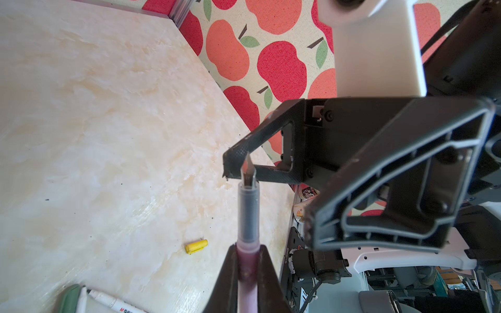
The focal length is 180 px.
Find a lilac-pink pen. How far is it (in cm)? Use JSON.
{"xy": [248, 242], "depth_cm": 8.5}
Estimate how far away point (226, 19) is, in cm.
56.7
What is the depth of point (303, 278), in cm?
45.0
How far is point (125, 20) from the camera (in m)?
0.419
